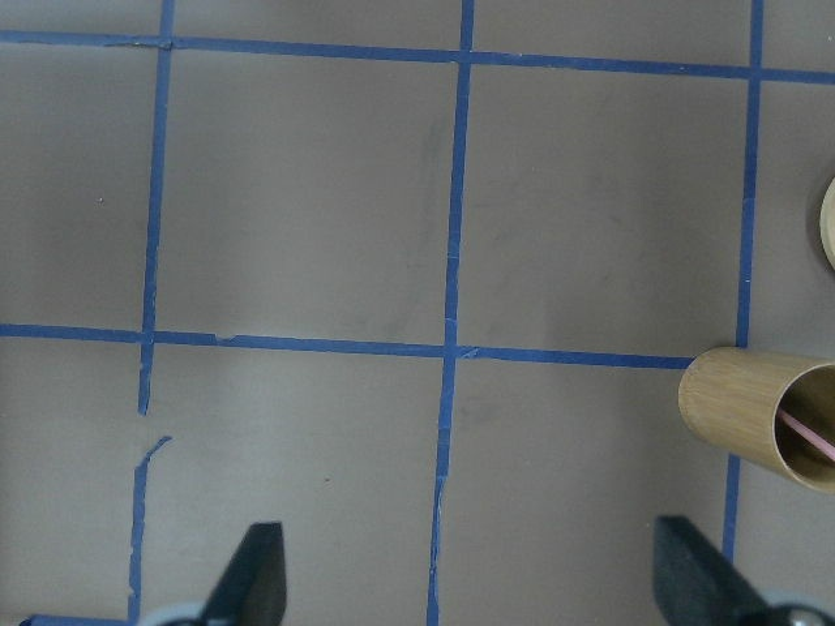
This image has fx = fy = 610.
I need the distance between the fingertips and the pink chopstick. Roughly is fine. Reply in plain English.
About 34 centimetres.
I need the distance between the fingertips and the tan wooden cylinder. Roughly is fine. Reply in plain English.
About 32 centimetres.
